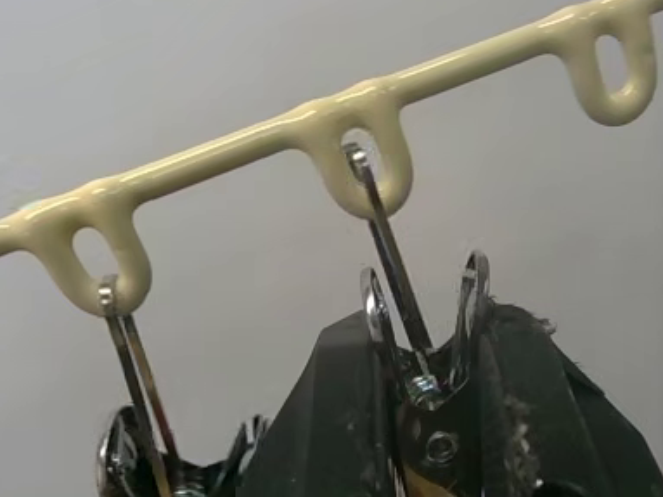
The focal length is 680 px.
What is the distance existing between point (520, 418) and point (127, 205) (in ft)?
0.236

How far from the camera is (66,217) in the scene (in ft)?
0.361

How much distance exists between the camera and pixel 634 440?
0.068 metres

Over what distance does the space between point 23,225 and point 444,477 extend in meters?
0.075

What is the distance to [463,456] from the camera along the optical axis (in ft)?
0.292

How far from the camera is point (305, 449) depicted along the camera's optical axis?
69 mm

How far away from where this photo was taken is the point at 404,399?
89 millimetres

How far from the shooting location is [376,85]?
0.358 feet

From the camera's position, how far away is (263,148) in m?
0.111

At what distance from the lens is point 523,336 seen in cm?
8.4

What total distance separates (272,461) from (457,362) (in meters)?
0.031

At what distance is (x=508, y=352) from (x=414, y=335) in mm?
25

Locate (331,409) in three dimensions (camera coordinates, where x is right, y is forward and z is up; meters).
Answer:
(0.000, 0.074, -0.018)

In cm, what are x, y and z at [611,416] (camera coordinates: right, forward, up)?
(3.0, 7.1, -1.8)

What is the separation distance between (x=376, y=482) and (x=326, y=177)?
0.056 m

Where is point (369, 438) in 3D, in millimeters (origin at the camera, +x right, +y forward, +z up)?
(4, 70, -20)

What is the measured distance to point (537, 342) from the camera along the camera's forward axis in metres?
0.083
